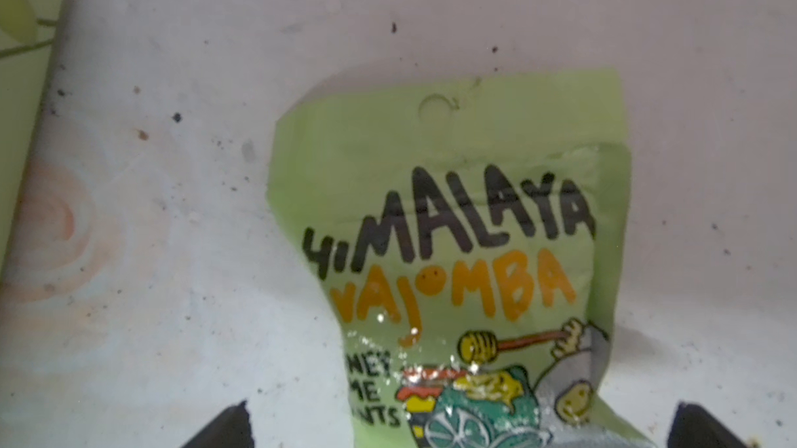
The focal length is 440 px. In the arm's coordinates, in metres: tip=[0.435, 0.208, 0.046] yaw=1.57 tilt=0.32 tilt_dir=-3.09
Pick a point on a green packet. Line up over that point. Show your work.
Green packet: at (444, 200)
Spot straight below the gripper: (457, 409)
Error right in the picture ≈ -0.003 m
Error up in the picture ≈ 0.045 m
Picture right, in the arm's axes = (cos(yaw), sin(yaw)) = (cos(1.57), sin(1.57)) = (0.001, 1.000)
Picture up, in the arm's axes = (-sin(yaw), cos(yaw)) = (-1.000, 0.001)
Move = error right × picture right + error up × picture up = -0.003 × (0.001, 1.000) + 0.045 × (-1.000, 0.001) = (-0.045, -0.003) m
New position = tip + move = (0.435, 0.208) + (-0.045, -0.003) = (0.390, 0.205) m
Length of the move = √((-0.045)² + (-0.003)²) = 0.045 m
Lined up before the move (within 0.02 m)? 0.045 ≥ 0.02, so no
